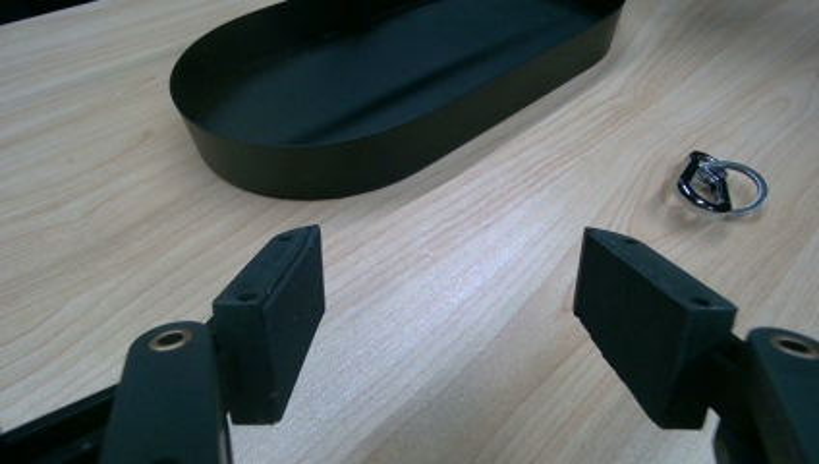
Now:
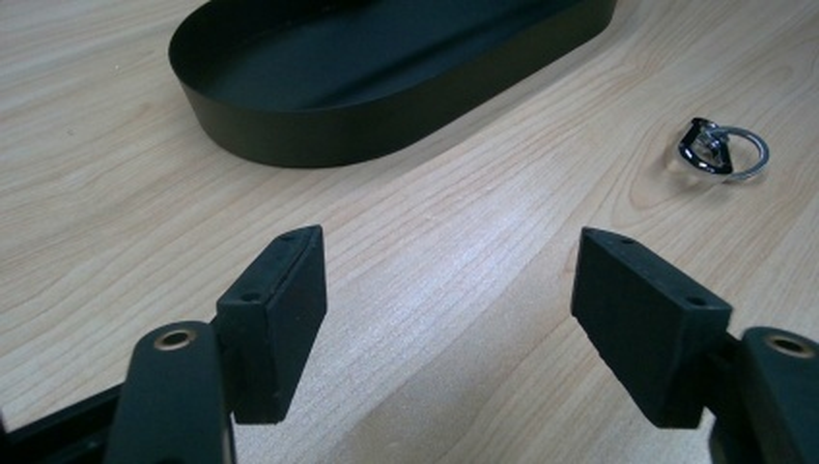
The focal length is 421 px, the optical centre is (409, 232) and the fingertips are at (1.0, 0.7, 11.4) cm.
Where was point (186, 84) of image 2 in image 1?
[184, 115]
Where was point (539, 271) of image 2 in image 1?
[537, 311]
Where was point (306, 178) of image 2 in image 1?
[304, 210]
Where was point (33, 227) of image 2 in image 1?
[30, 258]
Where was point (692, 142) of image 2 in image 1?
[691, 177]
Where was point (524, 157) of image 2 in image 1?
[522, 190]
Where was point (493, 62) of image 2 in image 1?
[492, 94]
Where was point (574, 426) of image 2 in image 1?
out of view
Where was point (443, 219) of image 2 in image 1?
[440, 254]
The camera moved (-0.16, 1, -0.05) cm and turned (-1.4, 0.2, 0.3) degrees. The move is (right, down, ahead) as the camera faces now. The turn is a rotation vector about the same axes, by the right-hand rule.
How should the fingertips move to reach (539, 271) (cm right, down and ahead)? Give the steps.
Match in image 1: (537, 311)
Lens distortion: small
Without the rotation = (537, 311) rotated by (1.4, -0.2, -0.3) degrees = (535, 300)
Shift in y = 300 − 271 = 29 px
Pixels from centre = 300 − 232 = 68 px
Depth = (focal length × move down − pixels from centre × move ahead) ÷ shift = (421 × 1 − 68 × (-0.05)) ÷ 29 = (421 − (-3.4)) ÷ 29 = 424.4 ÷ 29 = 14.6 cm
Right of the camera = (x − centre x) × depth ÷ focal length = (539 − 409) × 14.6 ÷ 421 = 4.5 cm
Down from the camera = (y − centre y) × depth ÷ focal length = (271 − 232) × 14.6 ÷ 421 = 1.4 cm
From the fingertips = (right, down, depth) − fingertips = (4.5, 1.4, 14.6) − (1.0, 0.7, 11.4) = (3.5, 0.7, 3.2) cm
Between the fingers? no
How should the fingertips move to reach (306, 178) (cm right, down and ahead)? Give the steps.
Match in image 1: (304, 210)
Lens distortion: small
Without the rotation = (304, 210) rotated by (1.4, -0.2, -0.3) degrees = (302, 200)
Shift in y = 200 − 178 = 22 px
Pixels from centre = 200 − 232 = -32 px
Depth = (focal length × move down − pixels from centre × move ahead) ÷ shift = (421 × 1 − (-32) × (-0.05)) ÷ 22 = (421 − 1.6) ÷ 22 = 419.4 ÷ 22 = 19.1 cm
Right of the camera = (x − centre x) × depth ÷ focal length = (306 − 409) × 19.1 ÷ 421 = -4.7 cm
Down from the camera = (y − centre y) × depth ÷ focal length = (178 − 232) × 19.1 ÷ 421 = -2.4 cm
From the fingertips = (right, down, depth) − fingertips = (-4.7, -2.4, 19.1) − (1.0, 0.7, 11.4) = (-5.7, -3.1, 7.7) cm
Between the fingers? no
